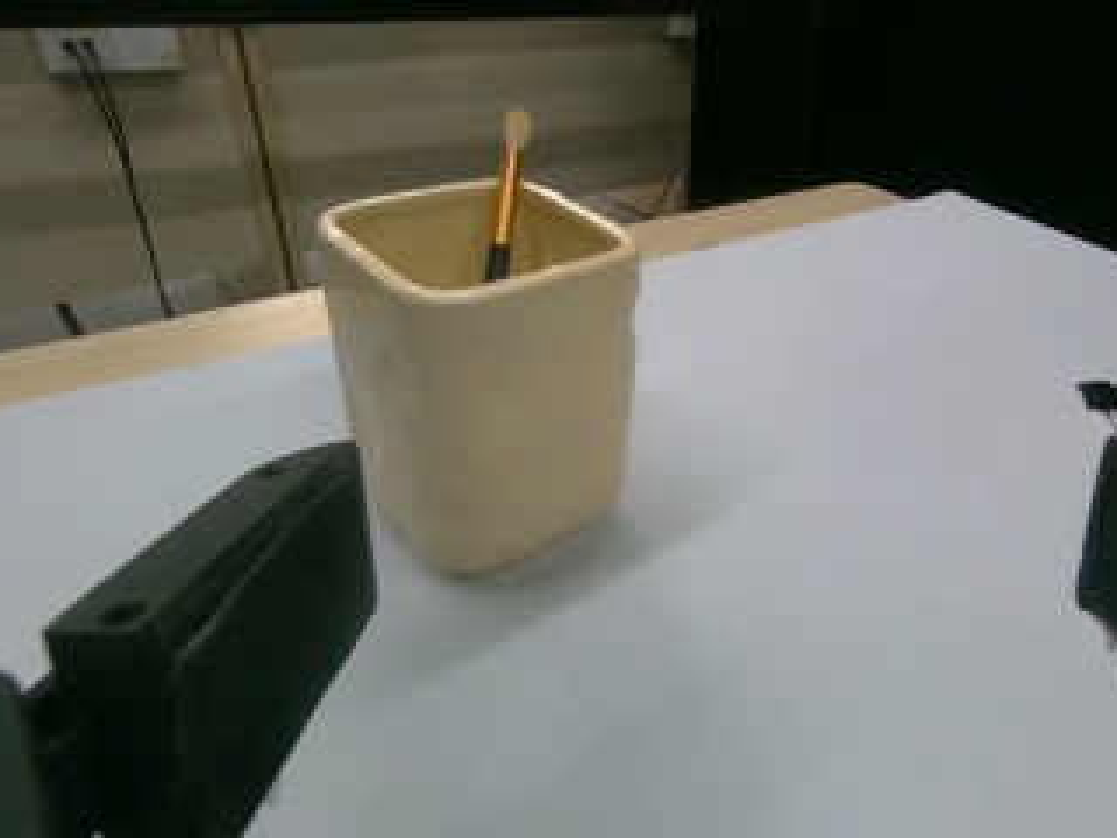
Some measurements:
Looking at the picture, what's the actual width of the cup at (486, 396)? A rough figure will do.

111 mm

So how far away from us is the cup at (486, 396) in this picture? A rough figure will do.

217 mm

